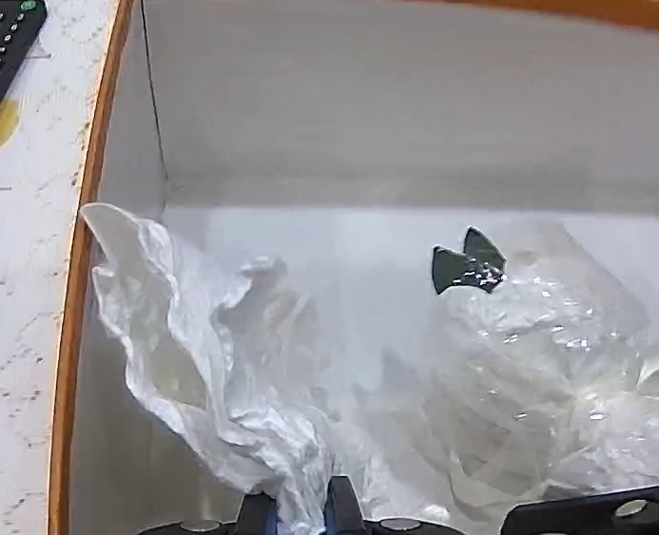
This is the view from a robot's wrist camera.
The camera sees the spot at <422, 75> at a depth of 25.3 cm.
Measured from the camera, the spot at <538, 117> is 27.3 cm away.
A string stretched from the spot at <564, 455> to the spot at <498, 282> would measure 5.2 cm.
The image puts the spot at <484, 1> at a depth of 22.3 cm.
As the crow flies, the spot at <401, 53> to the spot at <422, 75> is 1.4 cm.
The camera sees the spot at <564, 455> at a depth of 17.4 cm.
